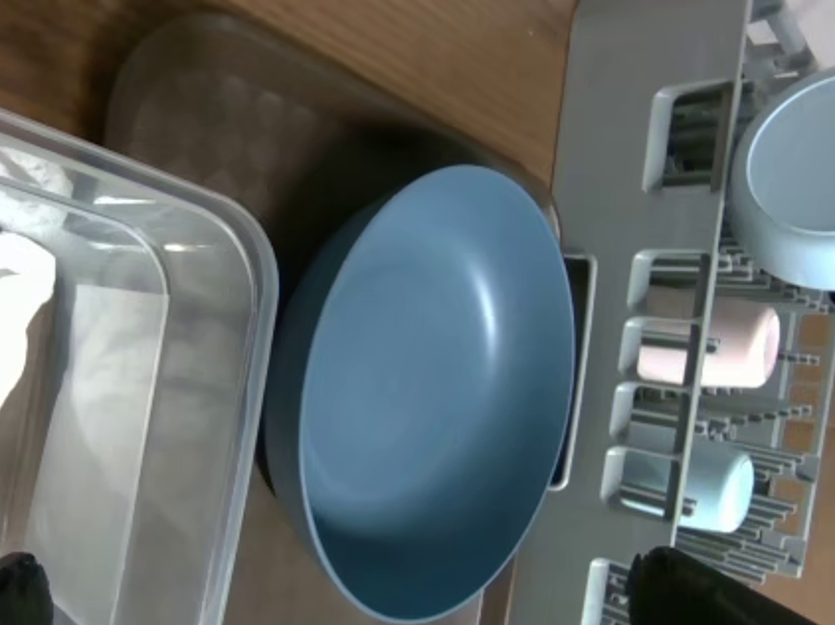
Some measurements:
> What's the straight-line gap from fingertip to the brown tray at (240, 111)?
19.8 centimetres.
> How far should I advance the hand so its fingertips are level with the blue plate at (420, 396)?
22.5 centimetres.
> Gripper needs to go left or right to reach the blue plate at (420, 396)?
Right.
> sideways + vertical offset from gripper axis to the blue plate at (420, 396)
4.5 centimetres right and 9.5 centimetres down.
